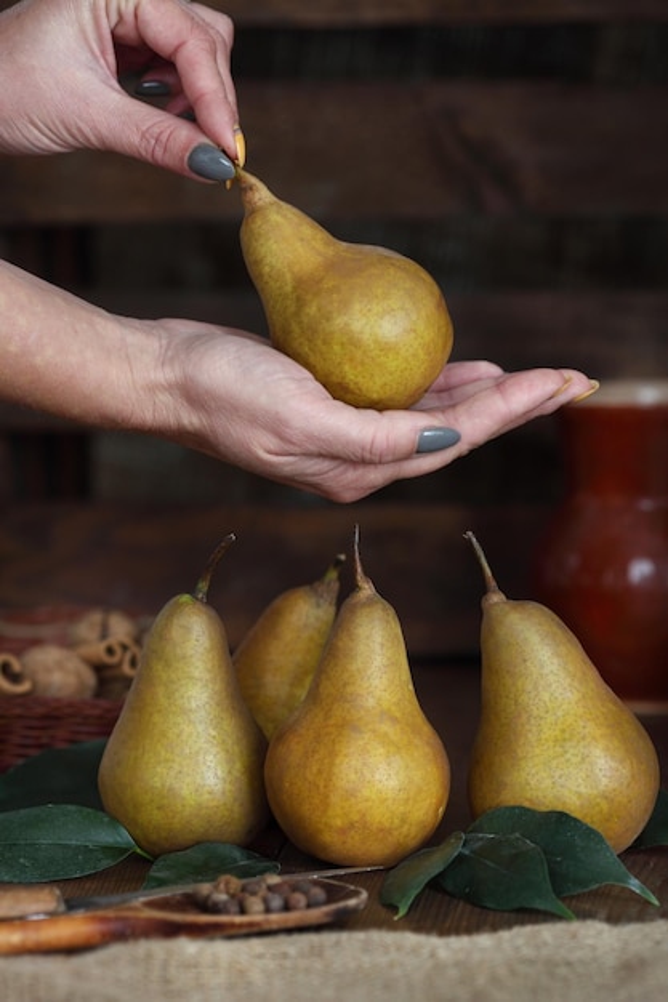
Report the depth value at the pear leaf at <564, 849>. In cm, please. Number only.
92.1
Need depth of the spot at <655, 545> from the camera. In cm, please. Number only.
130.0
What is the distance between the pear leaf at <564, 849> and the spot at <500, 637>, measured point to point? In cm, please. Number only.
10.1
